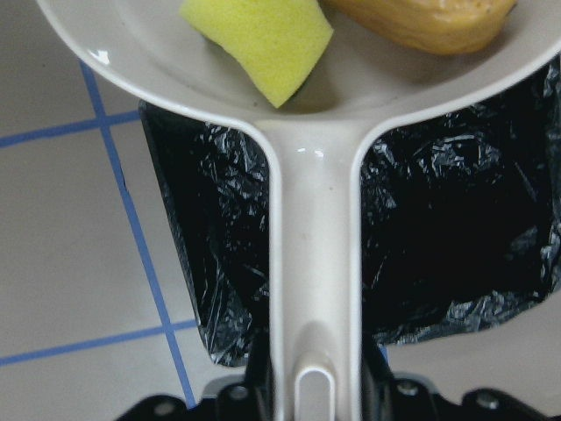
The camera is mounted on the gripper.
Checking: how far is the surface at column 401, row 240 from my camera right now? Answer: 34.5 cm
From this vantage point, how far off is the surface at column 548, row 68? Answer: 30.0 cm
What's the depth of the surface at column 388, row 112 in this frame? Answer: 15.6 cm
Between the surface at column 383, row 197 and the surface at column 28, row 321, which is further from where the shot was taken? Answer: The surface at column 28, row 321
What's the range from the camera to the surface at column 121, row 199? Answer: 41.7 cm
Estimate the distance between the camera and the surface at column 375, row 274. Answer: 35.3 cm
